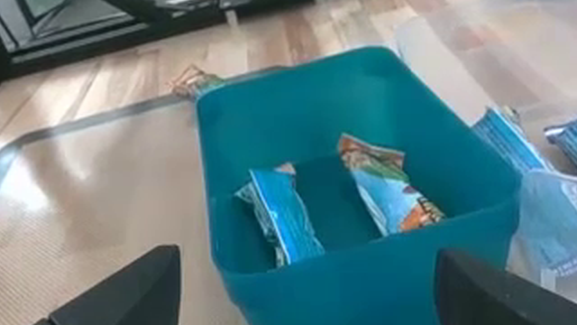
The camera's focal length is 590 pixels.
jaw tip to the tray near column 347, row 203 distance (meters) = 0.25
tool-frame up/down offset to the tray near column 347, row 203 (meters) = down 0.09
